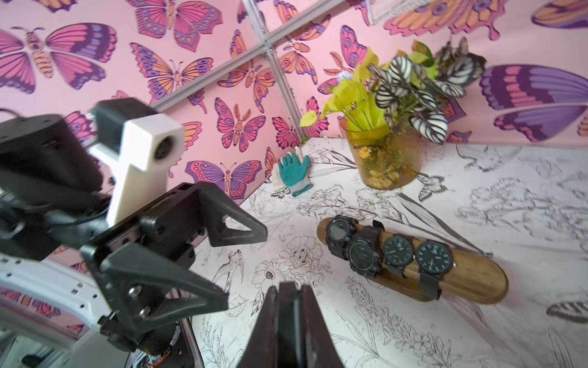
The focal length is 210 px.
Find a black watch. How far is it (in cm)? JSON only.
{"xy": [364, 253], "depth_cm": 31.0}
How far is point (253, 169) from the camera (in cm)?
86.8
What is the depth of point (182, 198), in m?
0.186
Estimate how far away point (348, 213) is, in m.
0.506
